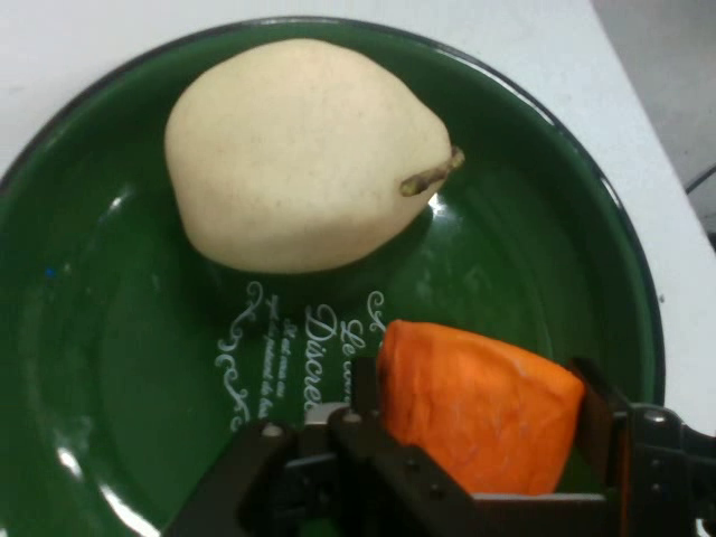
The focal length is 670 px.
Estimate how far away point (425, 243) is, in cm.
25.9
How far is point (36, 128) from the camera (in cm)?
26.5
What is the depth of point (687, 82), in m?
1.005
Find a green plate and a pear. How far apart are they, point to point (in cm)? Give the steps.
Green plate: pixel (90, 370), depth ~ 24.0 cm
Pear: pixel (298, 157), depth ~ 20.0 cm
Offset across the image ~ 10.3 cm
Depth offset = 24.0 - 20.0 = 4.0 cm
Straight-line distance = sqrt(offset across the image**2 + depth offset**2) = sqrt(10.3**2 + 4.0**2) = 11.0 cm
